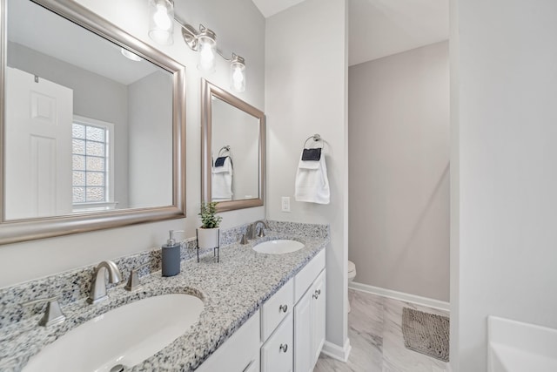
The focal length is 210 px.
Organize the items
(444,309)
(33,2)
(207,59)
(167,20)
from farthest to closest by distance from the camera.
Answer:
(444,309) > (207,59) > (167,20) > (33,2)

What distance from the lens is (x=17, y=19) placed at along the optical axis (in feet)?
2.10

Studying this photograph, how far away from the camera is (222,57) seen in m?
1.40

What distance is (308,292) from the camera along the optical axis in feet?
4.11

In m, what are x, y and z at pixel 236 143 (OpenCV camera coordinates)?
(-0.32, -0.32, 1.55)

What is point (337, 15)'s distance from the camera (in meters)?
1.58

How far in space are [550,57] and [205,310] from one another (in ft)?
5.62

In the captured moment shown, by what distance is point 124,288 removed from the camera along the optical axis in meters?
0.79

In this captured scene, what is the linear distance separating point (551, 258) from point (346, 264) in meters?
1.01

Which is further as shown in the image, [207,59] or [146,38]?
[207,59]

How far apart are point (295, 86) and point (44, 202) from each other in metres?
1.64

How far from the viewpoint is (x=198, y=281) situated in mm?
865

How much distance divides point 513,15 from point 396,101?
141 cm

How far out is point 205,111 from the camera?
4.09 feet

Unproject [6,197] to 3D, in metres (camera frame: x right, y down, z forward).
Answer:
(-0.80, 0.03, 0.61)

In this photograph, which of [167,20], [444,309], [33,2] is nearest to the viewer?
[33,2]

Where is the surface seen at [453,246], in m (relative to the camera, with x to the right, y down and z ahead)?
(0.98, 0.34, 1.16)

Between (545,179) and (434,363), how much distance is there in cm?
142

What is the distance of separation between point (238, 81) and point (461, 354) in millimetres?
2025

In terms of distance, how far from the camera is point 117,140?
0.88m

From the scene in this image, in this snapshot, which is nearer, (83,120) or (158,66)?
(83,120)

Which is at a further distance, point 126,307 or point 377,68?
point 377,68

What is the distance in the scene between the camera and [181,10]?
1118 millimetres
